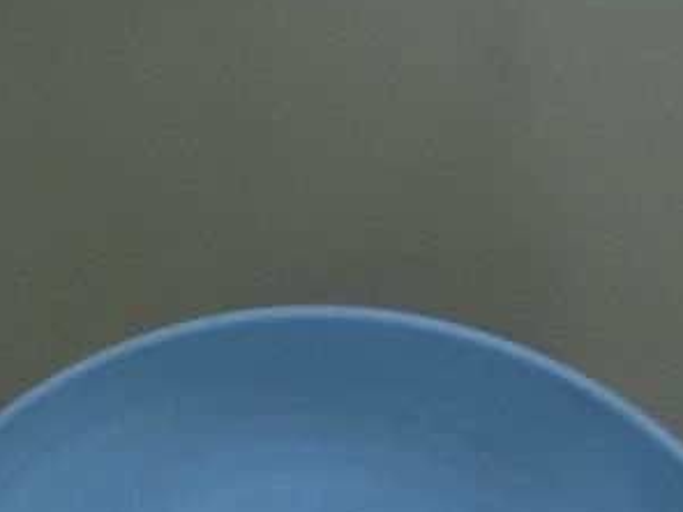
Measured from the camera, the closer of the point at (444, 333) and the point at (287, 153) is the point at (444, 333).
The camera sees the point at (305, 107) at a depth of 26 centimeters.
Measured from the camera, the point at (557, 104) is 26 centimeters away.
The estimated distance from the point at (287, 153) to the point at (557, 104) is 7 centimeters.
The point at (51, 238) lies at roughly 26 centimeters from the camera.
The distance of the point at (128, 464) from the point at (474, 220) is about 10 centimeters.
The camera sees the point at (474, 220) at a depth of 26 centimeters.
